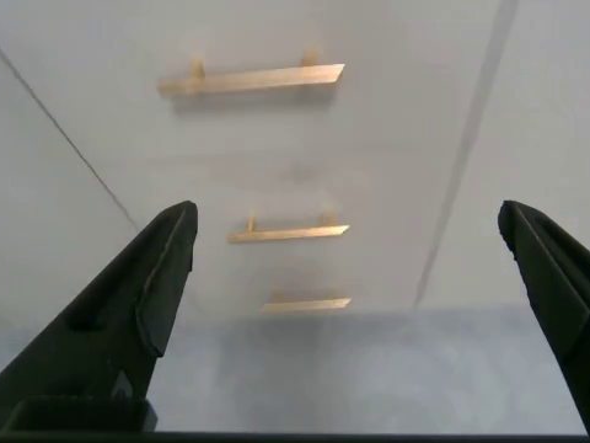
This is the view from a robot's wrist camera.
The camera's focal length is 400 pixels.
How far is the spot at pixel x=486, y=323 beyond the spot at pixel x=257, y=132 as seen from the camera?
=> 17.4 inches
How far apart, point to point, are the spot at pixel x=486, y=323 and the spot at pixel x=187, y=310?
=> 24.5 inches
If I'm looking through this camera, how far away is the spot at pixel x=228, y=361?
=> 35.1 inches
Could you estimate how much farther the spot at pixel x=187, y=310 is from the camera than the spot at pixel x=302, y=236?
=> 9.3 inches
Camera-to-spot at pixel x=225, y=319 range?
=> 31.8 inches
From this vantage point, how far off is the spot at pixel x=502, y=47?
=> 13.4 inches
